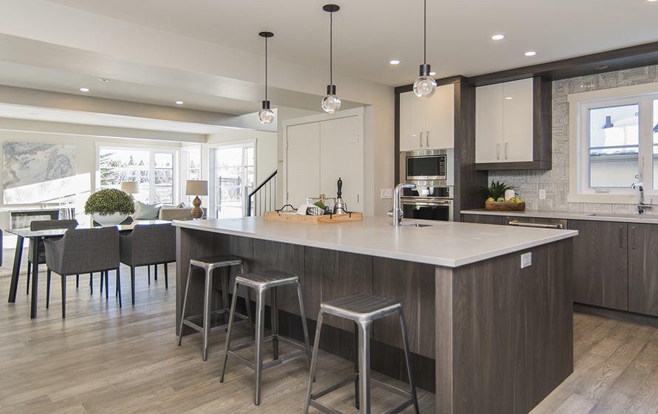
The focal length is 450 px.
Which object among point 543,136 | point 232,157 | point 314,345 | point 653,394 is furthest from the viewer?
point 232,157

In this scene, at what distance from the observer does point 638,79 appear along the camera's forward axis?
4288 mm

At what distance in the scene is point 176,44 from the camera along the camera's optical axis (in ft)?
12.2

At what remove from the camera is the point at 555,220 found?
4288 millimetres

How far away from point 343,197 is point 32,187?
7.16 m

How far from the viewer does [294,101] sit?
5096 millimetres

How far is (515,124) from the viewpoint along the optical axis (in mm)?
4853

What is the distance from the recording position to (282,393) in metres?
2.55

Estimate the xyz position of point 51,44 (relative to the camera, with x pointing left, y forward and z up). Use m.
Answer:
(1.93, 3.13, 1.13)

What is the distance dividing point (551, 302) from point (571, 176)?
2.78 metres

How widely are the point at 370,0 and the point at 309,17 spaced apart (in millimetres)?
529

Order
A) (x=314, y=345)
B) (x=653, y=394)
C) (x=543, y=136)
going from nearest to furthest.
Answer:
(x=314, y=345), (x=653, y=394), (x=543, y=136)

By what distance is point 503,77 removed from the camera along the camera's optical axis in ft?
15.9

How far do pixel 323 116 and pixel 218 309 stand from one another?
10.4ft

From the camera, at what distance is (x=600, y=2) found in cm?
303

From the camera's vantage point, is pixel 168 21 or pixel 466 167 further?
pixel 466 167

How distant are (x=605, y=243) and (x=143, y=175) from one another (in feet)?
32.7

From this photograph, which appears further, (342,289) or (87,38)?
(87,38)

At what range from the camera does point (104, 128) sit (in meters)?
9.56

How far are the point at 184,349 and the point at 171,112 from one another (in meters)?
5.57

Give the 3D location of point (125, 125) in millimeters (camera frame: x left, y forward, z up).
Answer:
(4317, 9580, 1734)

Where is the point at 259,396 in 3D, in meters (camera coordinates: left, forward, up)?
(0.37, 2.44, -1.02)
